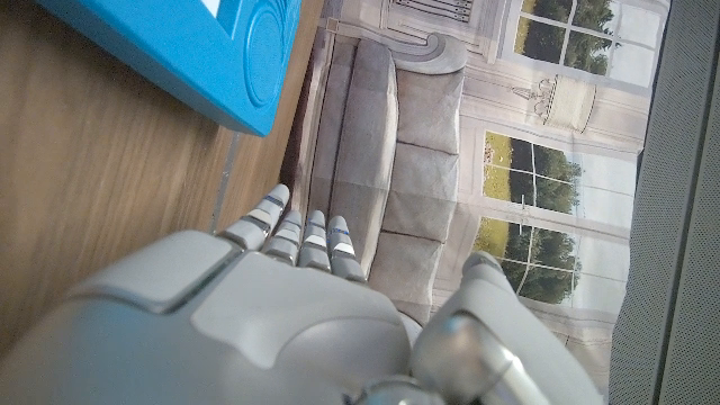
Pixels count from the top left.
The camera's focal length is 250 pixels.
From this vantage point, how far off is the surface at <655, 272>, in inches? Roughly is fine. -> Depth: 26in.
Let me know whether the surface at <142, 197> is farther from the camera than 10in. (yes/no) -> no
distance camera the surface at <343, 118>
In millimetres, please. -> 555mm.
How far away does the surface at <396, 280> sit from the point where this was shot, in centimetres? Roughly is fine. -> Roughly 59cm from the viewpoint.
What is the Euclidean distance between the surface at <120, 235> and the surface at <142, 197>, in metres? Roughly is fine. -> About 0.03m.
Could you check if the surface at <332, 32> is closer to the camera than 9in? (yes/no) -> no
